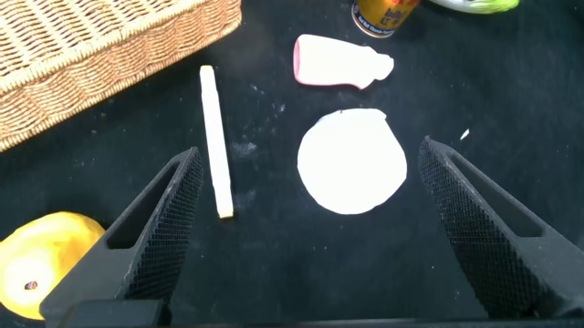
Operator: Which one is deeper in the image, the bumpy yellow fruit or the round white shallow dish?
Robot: round white shallow dish
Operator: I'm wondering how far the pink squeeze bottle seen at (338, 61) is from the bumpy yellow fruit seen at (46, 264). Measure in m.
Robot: 0.297
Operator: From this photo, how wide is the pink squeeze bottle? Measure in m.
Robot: 0.050
